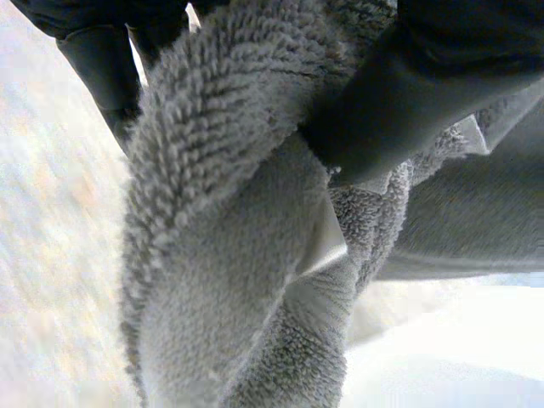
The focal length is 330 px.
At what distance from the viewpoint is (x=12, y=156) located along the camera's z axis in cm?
49.0

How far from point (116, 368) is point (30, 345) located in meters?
0.124

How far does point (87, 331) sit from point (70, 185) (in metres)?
0.227

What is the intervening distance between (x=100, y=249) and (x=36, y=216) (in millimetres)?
102

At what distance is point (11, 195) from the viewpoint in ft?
1.594

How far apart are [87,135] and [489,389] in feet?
2.229

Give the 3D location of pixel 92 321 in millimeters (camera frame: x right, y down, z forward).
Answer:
(-279, 177, 511)

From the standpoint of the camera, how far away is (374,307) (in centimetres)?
71.2

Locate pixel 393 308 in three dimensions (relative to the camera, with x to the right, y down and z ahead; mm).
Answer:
(266, 224, 729)

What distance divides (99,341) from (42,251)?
162 mm

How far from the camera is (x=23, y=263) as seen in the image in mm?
483

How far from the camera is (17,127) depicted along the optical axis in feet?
1.619

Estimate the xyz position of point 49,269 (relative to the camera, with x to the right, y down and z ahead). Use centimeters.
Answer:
(-33.3, 9.3, 49.4)

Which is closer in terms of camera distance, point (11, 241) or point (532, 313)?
point (11, 241)

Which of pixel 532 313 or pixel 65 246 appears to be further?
pixel 532 313

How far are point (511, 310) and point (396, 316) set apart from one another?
22.1 centimetres

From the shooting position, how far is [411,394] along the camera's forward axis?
451 millimetres

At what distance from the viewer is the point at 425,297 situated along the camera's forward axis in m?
0.766

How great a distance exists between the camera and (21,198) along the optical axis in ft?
1.609

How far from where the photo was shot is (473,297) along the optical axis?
2.582ft
